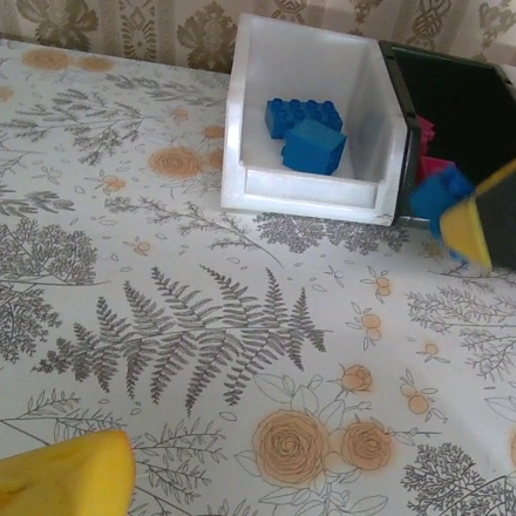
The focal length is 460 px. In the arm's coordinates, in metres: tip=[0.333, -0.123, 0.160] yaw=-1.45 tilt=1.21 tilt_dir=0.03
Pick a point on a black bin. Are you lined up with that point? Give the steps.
Black bin: at (467, 111)
Spot straight below the gripper: below the image
Gap right in the image ≈ 0.168 m
Gap up in the image ≈ 0.390 m
Image right, in the arm's axes = (cos(yaw), sin(yaw)) = (cos(-1.45), sin(-1.45)) = (0.121, -0.993)
Image up, in the arm's axes = (-sin(yaw), cos(yaw)) = (0.993, 0.121)
Move = gap right × image right + gap up × image up = 0.168 × (0.121, -0.993) + 0.390 × (0.993, 0.121) = (0.408, -0.120) m
Target = tip + move = (0.333, -0.123) + (0.408, -0.120) = (0.741, -0.243) m
Distance to move = √(0.408² + (-0.120)²) = 0.425 m
Lined up (within 0.02 m)? 0.425 ≥ 0.02, so no
